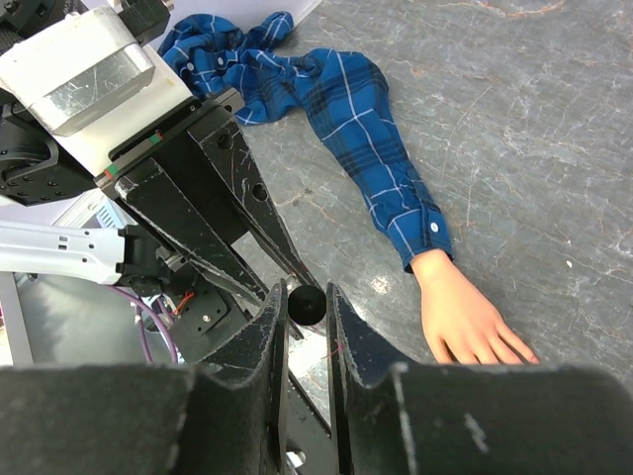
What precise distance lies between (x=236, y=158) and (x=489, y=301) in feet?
1.215

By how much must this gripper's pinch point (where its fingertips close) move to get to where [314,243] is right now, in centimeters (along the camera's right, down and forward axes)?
(0.1, -1.2, 42.1)

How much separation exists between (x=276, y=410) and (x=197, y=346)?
1.772 feet

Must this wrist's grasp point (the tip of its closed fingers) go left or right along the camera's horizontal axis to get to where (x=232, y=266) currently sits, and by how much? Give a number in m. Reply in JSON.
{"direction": "left", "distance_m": 0.041}

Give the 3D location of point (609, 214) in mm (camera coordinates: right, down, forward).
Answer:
(351, -29, 456)

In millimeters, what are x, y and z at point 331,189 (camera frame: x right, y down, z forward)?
(26, -74, 587)

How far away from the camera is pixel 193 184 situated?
0.652 feet

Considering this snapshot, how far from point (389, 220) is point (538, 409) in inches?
18.55

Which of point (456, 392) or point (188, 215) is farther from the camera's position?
point (188, 215)

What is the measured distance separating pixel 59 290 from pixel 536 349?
2.538 feet

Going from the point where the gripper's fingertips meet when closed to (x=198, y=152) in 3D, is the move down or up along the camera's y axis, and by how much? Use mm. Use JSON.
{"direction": "up", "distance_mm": 62}

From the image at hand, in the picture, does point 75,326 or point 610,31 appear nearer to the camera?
point 610,31

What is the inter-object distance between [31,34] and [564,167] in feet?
1.789

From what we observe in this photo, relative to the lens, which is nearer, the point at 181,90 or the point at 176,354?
the point at 181,90

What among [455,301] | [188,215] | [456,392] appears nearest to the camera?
[456,392]

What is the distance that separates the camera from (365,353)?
0.271 ft

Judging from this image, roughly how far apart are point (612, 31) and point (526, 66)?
0.365ft

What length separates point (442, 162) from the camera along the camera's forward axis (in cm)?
54.2

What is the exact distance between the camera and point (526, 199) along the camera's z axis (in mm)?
492

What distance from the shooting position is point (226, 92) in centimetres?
19.0

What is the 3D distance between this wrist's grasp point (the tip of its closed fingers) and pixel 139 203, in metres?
0.085

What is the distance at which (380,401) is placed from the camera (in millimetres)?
44

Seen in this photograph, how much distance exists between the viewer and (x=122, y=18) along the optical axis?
0.131m

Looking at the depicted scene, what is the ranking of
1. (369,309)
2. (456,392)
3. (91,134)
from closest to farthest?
(456,392) → (91,134) → (369,309)

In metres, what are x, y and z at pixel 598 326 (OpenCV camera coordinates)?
(0.317, 0.098, 0.426)

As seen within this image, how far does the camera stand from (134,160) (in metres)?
0.170

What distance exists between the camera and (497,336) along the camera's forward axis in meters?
0.432
